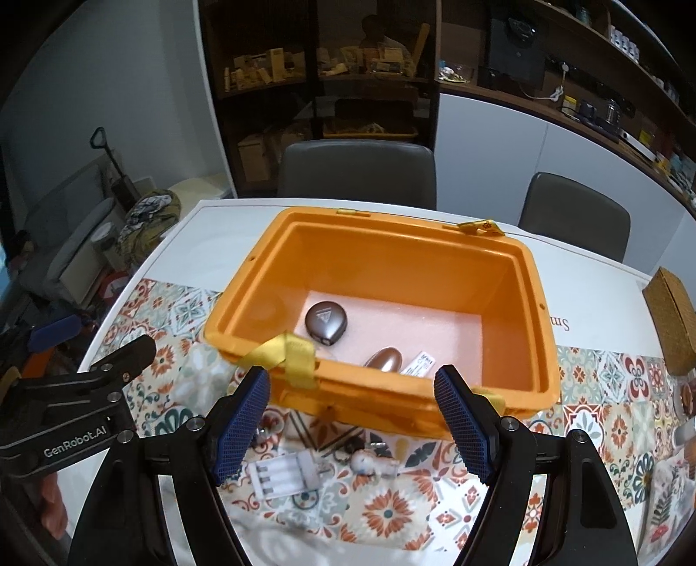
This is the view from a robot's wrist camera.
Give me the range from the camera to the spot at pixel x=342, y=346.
Estimated at 33.9 cm.

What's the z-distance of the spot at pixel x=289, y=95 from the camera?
Somewhere near 115.0 cm.

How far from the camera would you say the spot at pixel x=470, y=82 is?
It's roughly 70.2 cm from the lens.

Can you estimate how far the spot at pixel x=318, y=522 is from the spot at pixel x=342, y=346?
Close to 21.9 cm.

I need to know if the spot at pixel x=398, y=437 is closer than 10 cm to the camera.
No

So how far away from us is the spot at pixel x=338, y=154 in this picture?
The spot at pixel x=338, y=154 sits about 55.8 cm away.

